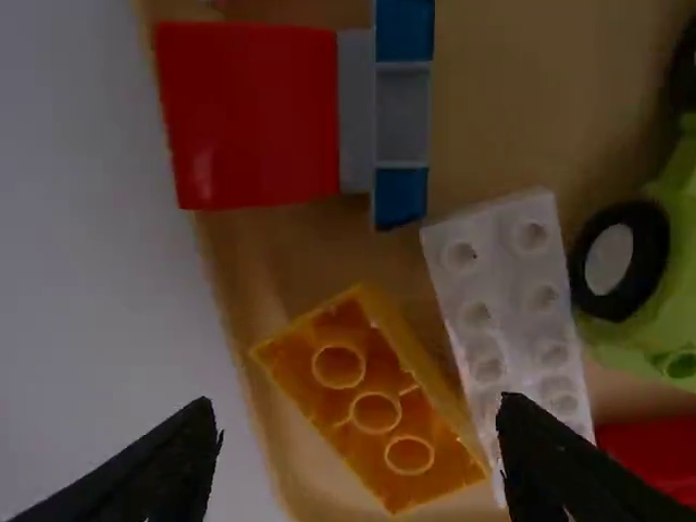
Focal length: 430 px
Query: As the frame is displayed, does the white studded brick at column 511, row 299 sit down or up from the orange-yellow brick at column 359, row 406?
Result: up
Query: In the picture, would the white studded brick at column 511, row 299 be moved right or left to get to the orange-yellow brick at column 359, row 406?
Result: left
